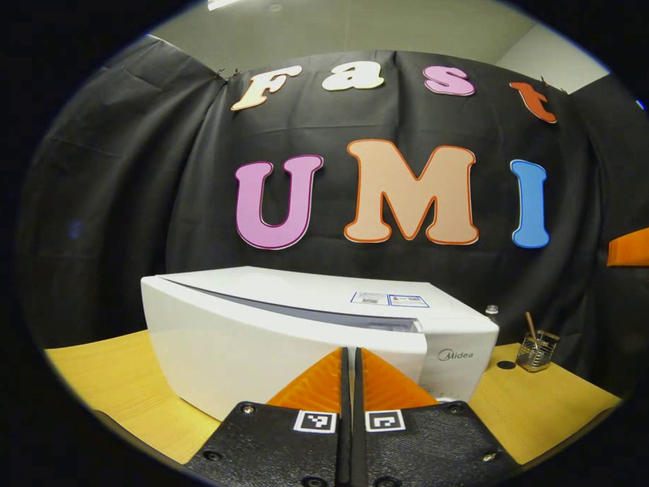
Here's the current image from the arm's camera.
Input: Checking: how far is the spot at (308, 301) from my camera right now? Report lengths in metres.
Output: ~0.241 m
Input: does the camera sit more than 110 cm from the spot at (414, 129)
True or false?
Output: False
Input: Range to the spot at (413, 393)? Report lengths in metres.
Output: ~0.079 m
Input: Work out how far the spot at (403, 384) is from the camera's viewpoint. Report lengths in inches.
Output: ~3.5 in
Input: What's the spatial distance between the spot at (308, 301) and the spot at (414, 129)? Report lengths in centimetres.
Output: ~59.9 cm
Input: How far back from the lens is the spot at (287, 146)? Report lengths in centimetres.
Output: ~64.6 cm
